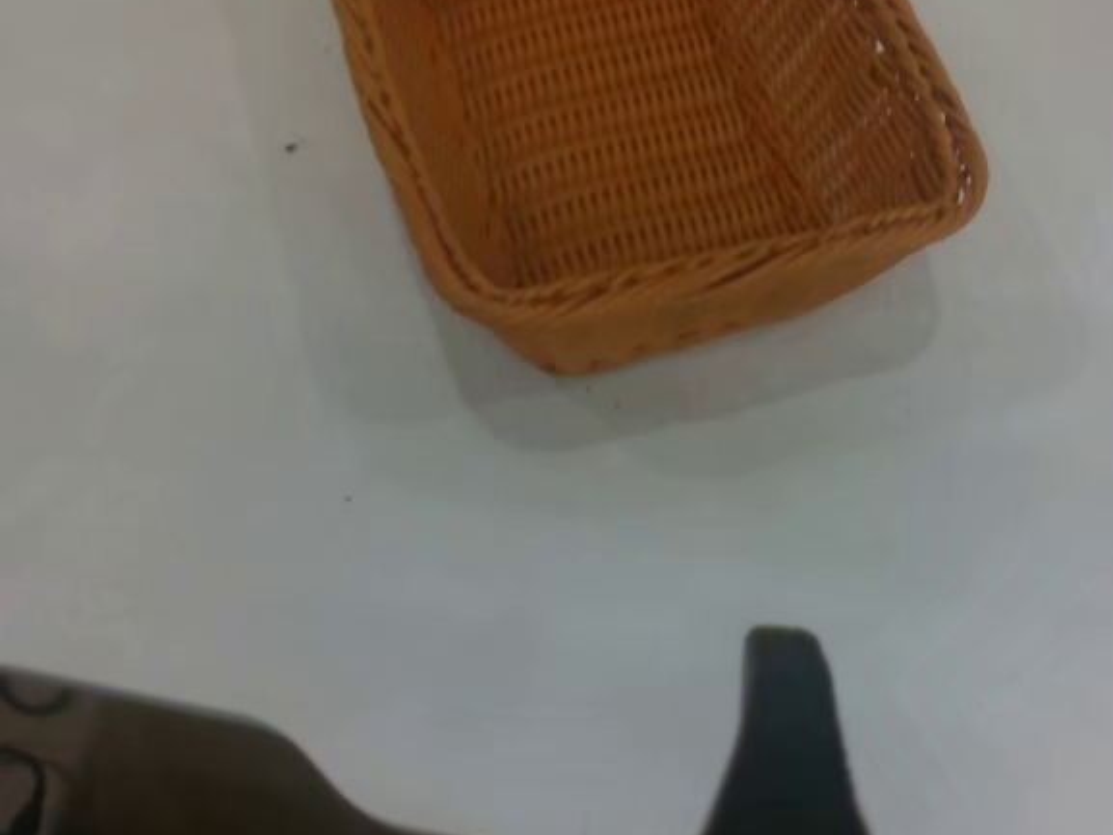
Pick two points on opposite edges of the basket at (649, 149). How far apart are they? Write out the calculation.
True size ≈ 21.1 cm
Opposite edges: (380, 160), (982, 160)
Size in the image = 982 - 380 = 602 px
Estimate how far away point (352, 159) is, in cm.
52.6
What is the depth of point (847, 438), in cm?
47.1
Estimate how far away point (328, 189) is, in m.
0.518
